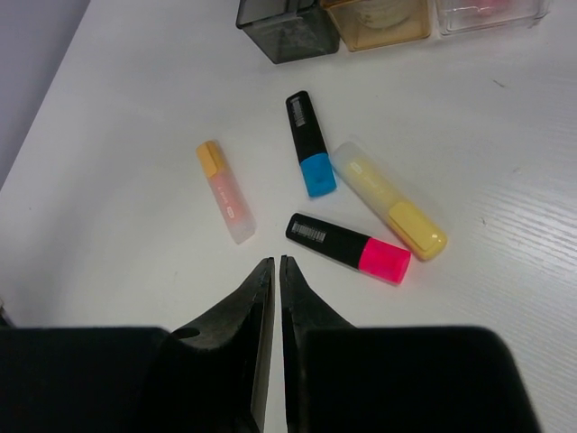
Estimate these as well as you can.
> dist pixel x=549, y=382 to pixel x=59, y=319?
A) 50.7 centimeters
B) 31.9 centimeters
A
> How far does pixel x=549, y=382 lie from the point of view of this shot?
A) 21.5 centimeters
B) 4.7 centimeters
C) 10.0 centimeters
A
> What depth would a depth sensor at the camera report for pixel x=324, y=288?
A) 29.5 centimeters
B) 19.3 centimeters
A
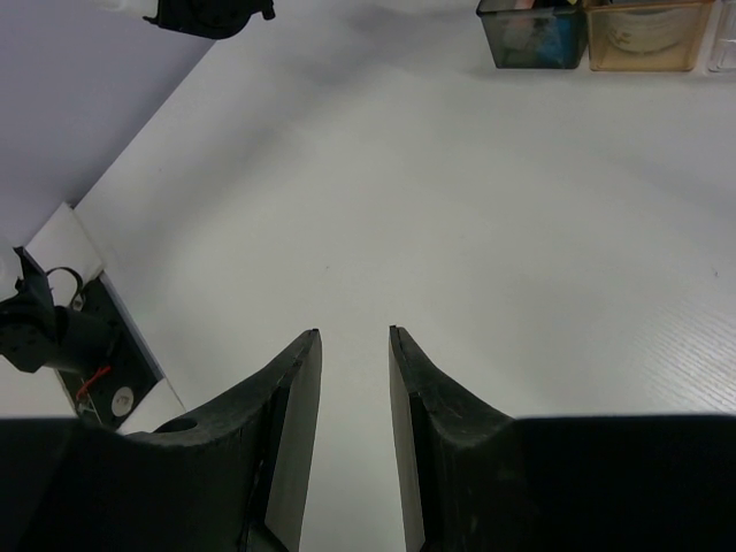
> dist pixel x=389, y=161 to pixel x=343, y=501?
A) 29.4 centimeters
B) 7.4 centimeters
C) 14.7 centimeters
A
> How far does pixel x=343, y=501 lie from the point of view of this shot?
A) 32.8 centimeters
B) 62.6 centimeters
C) 17.2 centimeters
D) 9.0 centimeters
A
> What depth would a depth sensor at the camera report for pixel x=289, y=368?
A) 7.3 centimeters
B) 5.0 centimeters
C) 15.5 centimeters
D) 10.7 centimeters
D
